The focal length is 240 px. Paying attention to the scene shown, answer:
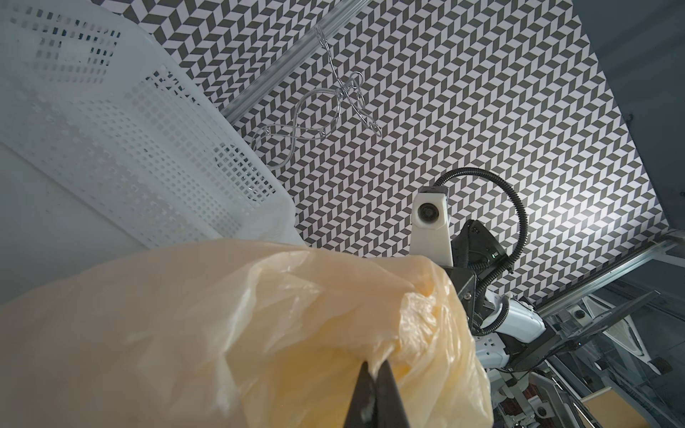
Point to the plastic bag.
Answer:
(223, 333)

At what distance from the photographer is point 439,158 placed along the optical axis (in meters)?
0.708

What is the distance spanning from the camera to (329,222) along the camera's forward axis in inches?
29.96

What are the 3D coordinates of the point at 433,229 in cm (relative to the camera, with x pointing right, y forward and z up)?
(7.8, 25.1, -0.3)

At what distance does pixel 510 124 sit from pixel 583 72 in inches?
8.17

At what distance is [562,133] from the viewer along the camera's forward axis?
66.6cm

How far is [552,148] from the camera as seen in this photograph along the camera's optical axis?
676 mm

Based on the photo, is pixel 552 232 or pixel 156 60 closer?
pixel 156 60

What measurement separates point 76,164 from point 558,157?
961mm

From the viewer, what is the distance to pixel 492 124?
0.679 m

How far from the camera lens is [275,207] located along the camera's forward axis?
50.0 centimetres

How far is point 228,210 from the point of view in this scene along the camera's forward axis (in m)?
0.484

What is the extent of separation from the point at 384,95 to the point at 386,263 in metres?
0.683

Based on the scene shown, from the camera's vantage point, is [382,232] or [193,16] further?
[382,232]

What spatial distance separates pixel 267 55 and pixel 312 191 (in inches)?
13.92

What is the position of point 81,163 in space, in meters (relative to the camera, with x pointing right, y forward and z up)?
(-0.273, 0.236, 0.059)

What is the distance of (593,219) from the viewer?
708mm

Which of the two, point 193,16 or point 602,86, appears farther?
point 602,86
